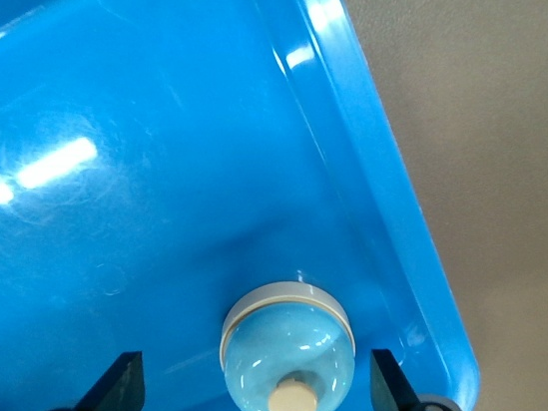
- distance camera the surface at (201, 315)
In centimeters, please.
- 18.8 cm
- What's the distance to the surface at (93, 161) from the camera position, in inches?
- 6.6 in
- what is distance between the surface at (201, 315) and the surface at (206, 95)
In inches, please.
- 4.1 in
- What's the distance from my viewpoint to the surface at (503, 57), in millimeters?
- 158 mm
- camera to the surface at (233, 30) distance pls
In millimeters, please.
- 152 mm
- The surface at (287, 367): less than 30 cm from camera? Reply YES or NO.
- YES
